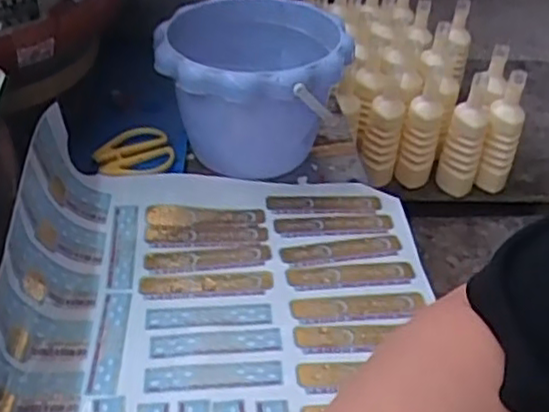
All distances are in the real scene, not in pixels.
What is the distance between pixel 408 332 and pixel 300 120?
0.247m

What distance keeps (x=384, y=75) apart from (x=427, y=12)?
2.046 feet

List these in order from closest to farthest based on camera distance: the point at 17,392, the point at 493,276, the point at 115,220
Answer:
1. the point at 493,276
2. the point at 17,392
3. the point at 115,220

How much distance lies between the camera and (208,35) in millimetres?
617

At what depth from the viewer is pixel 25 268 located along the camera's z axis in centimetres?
44.7

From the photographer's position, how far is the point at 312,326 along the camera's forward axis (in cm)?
46.0

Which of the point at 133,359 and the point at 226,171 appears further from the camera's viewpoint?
the point at 226,171

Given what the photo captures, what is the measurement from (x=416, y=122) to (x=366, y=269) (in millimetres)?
1067

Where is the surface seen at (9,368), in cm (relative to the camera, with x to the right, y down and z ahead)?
(-15.8, 9.7, 41.3)

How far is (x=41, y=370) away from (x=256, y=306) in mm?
143

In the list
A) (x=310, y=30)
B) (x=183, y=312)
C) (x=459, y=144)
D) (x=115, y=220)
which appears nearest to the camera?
(x=183, y=312)

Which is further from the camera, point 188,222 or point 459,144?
point 459,144

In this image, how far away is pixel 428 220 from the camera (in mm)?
1495

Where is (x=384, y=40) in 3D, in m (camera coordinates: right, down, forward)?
(0.285, -0.429, 1.799)

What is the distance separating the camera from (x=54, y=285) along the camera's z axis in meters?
0.470

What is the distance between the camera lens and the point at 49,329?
0.448m

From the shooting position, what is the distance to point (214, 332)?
0.453 meters

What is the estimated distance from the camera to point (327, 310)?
1.554 feet

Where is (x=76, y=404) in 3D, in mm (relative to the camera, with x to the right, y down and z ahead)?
(-117, 117, 409)

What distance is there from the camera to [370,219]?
21.72 inches

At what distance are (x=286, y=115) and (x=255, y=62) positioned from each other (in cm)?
12.7

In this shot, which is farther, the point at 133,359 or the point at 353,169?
the point at 353,169

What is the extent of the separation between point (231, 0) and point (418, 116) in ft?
3.219
